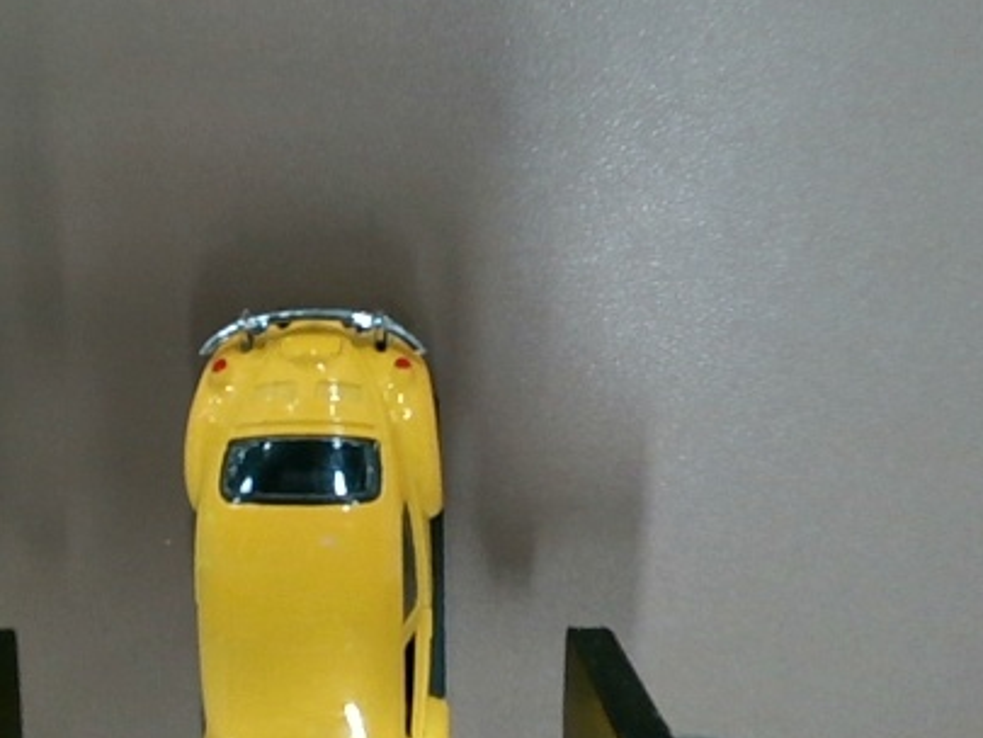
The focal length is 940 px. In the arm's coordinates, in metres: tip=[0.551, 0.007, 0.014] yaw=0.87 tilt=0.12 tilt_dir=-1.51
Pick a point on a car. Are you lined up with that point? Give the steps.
Car: at (319, 600)
Where the gripper would land: (293, 647)
Error right in the image ~ 0.006 m
Error up in the image ~ 0.016 m
Image right, in the arm's axes = (cos(yaw), sin(yaw)) = (cos(0.87), sin(0.87)) = (0.645, 0.764)
Image up, in the arm's axes = (-sin(yaw), cos(yaw)) = (-0.764, 0.645)
Move = error right * image right + error up * image up = 0.006 * (0.645, 0.764) + 0.016 * (-0.764, 0.645) = (-0.008, 0.015) m
Target = tip + move = (0.551, 0.007) + (-0.008, 0.015) = (0.543, 0.022) m
Distance to move = sqrt((-0.008)**2 + 0.015**2) = 0.017 m
Lined up (within 0.02 m)? 0.017 < 0.02, so yes
